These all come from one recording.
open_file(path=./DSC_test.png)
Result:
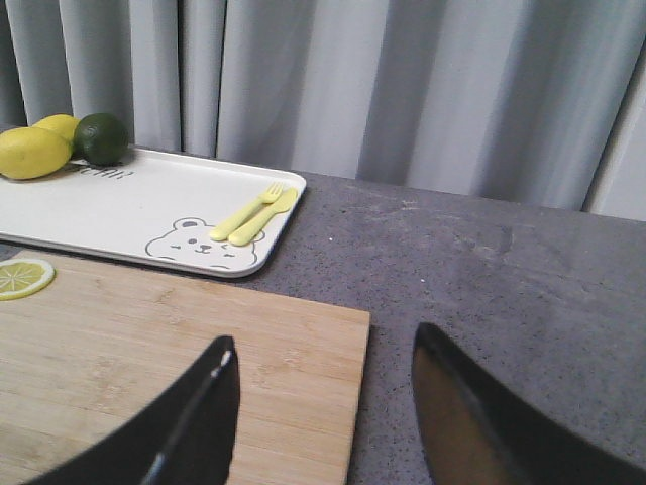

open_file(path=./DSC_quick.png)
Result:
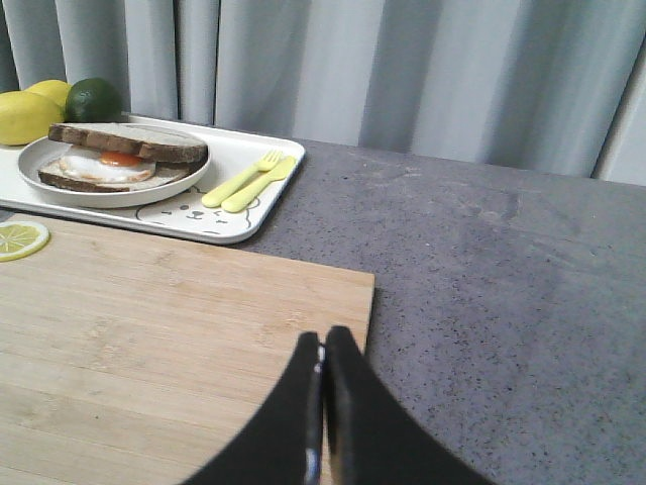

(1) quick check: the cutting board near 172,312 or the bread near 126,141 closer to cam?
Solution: cutting board
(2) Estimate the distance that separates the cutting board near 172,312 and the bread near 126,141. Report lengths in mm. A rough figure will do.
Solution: 239
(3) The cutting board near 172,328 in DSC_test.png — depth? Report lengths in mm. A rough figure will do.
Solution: 386
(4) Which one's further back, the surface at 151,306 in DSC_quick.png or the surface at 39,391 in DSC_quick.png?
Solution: surface at 151,306 in DSC_quick.png
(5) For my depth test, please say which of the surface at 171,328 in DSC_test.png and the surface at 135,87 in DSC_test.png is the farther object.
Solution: surface at 135,87 in DSC_test.png
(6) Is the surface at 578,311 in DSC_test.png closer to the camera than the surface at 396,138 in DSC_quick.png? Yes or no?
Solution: Yes.
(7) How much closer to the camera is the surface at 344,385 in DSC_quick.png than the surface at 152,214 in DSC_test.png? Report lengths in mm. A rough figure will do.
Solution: 489
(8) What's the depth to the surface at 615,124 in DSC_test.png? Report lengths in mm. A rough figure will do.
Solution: 666
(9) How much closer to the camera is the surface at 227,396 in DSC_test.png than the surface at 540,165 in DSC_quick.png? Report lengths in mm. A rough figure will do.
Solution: 620
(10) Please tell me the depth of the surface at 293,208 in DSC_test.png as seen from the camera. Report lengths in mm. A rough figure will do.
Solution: 613
